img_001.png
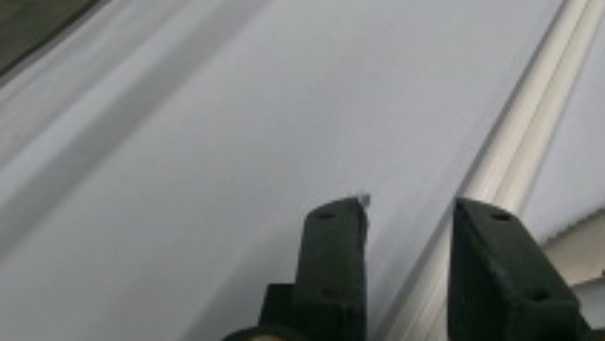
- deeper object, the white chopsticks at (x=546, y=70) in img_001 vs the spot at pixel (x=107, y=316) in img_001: white chopsticks at (x=546, y=70) in img_001
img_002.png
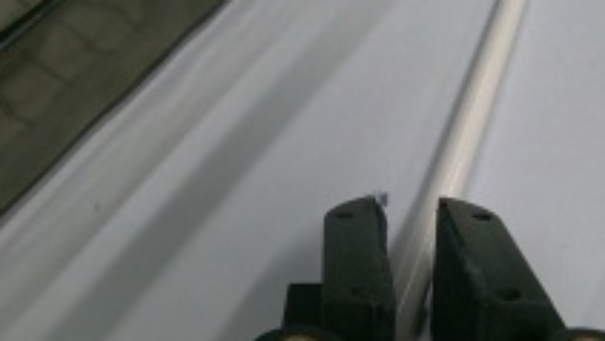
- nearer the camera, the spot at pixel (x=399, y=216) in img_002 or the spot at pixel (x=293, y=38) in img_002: spot at pixel (x=399, y=216) in img_002
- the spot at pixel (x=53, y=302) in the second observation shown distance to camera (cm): 11.7
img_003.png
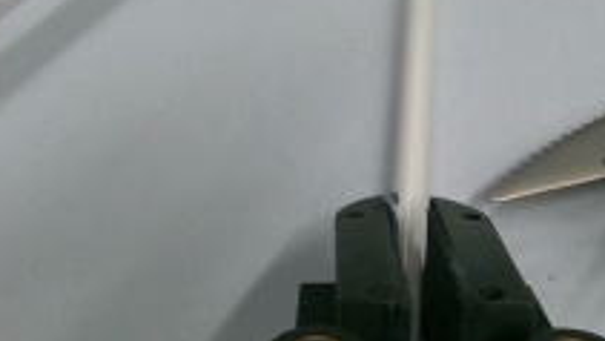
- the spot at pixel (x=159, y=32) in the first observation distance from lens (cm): 16.0
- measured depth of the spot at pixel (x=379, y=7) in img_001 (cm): 16.7
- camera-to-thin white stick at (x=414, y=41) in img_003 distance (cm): 14.0
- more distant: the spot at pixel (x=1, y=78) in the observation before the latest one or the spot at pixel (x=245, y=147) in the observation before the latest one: spot at pixel (x=245, y=147) in the observation before the latest one
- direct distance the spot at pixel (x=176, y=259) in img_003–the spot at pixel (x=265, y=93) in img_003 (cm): 4.0
